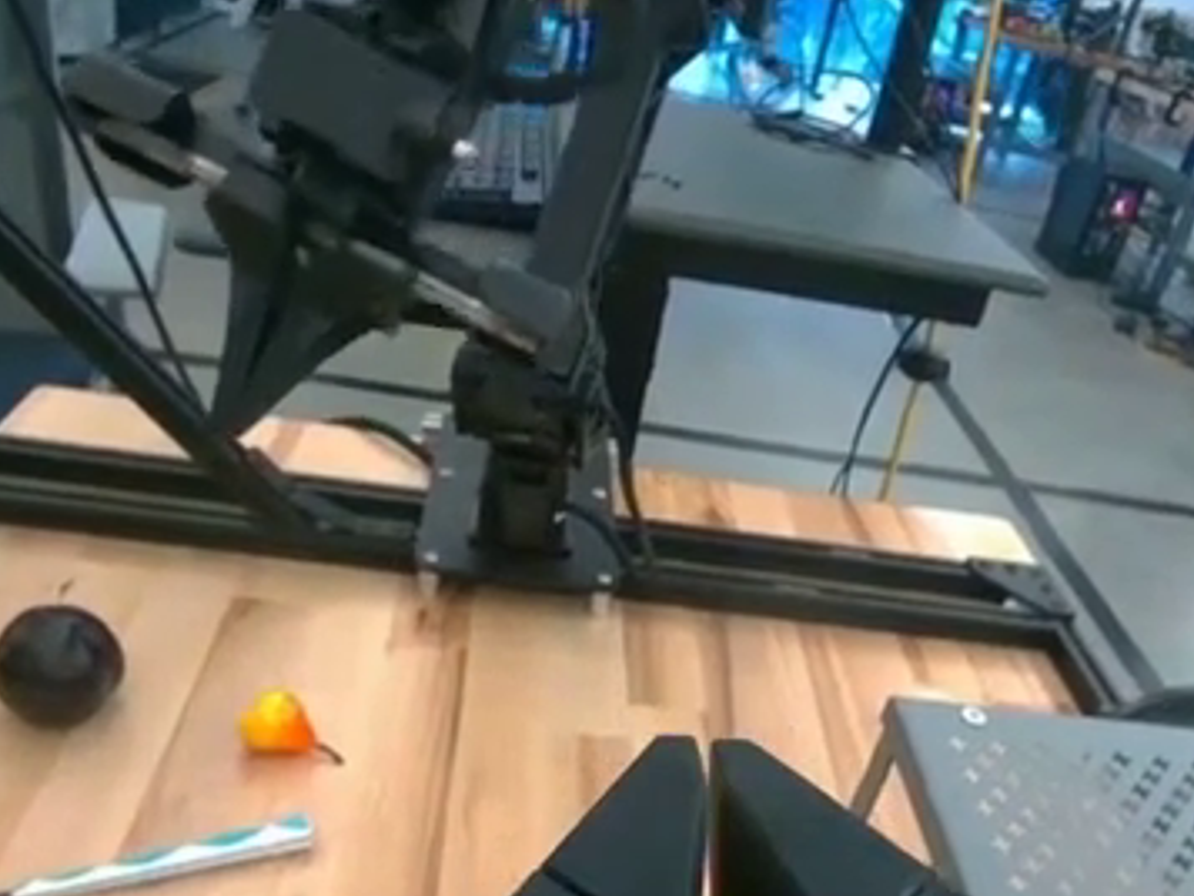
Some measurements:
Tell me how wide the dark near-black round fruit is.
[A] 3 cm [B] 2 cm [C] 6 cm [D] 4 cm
[C] 6 cm
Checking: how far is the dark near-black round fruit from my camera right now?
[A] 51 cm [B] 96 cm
[A] 51 cm
